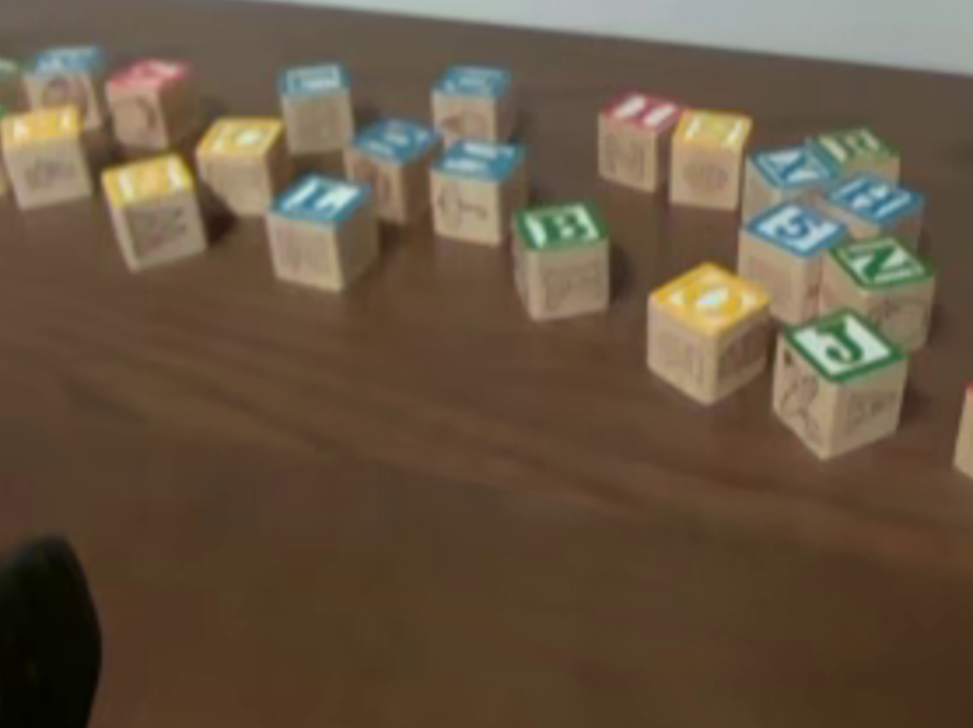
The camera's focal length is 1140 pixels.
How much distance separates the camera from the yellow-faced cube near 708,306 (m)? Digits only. 0.374
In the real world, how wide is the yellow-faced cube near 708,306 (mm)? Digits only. 39
